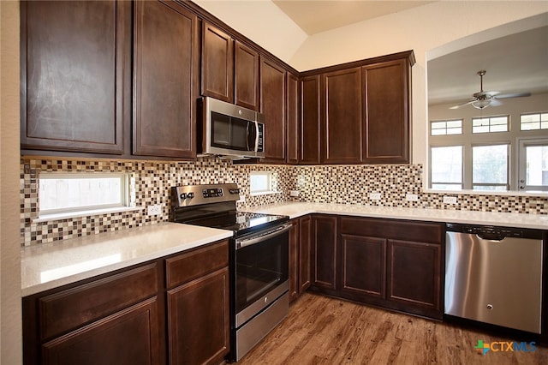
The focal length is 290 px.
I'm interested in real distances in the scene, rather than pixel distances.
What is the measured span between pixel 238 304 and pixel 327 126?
2100 millimetres

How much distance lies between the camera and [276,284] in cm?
239

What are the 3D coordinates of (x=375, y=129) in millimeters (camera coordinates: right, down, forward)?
(1037, -538, 2949)

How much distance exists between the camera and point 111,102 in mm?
1536

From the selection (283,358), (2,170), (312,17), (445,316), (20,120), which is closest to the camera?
(2,170)

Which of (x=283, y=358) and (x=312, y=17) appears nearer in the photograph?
(x=283, y=358)

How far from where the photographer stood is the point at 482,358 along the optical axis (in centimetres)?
202

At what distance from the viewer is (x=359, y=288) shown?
112 inches

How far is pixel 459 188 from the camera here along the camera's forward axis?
687 cm

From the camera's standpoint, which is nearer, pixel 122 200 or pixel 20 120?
pixel 20 120

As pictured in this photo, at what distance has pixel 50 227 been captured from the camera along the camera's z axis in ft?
5.25

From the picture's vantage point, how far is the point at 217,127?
2.17 meters

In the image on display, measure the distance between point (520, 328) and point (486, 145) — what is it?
18.6 feet

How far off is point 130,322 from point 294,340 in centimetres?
136

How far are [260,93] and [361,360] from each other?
2.31 meters

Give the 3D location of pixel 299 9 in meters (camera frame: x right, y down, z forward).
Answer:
(0.27, -1.83, 3.06)

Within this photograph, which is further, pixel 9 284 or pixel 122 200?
pixel 122 200

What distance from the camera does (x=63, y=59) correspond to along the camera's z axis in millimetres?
1333

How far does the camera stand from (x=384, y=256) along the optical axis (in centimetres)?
270

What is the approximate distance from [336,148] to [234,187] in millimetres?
1201

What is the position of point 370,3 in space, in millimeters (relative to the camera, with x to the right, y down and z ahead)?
(995, -1845, 2982)

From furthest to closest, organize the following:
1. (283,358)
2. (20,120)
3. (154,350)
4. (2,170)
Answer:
(283,358)
(154,350)
(20,120)
(2,170)

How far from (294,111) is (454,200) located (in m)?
1.91
